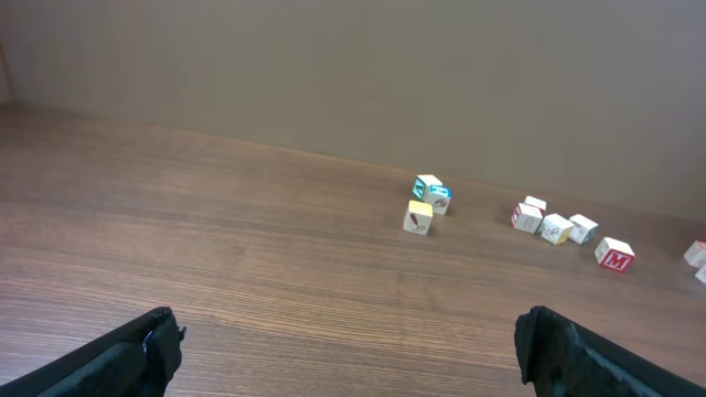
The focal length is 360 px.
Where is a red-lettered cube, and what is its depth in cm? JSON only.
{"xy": [613, 251], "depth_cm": 46.7}
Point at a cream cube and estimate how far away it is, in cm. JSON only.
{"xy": [417, 216], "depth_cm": 45.5}
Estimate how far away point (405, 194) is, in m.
0.56
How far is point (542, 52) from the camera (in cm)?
54.1
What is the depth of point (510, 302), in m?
0.38
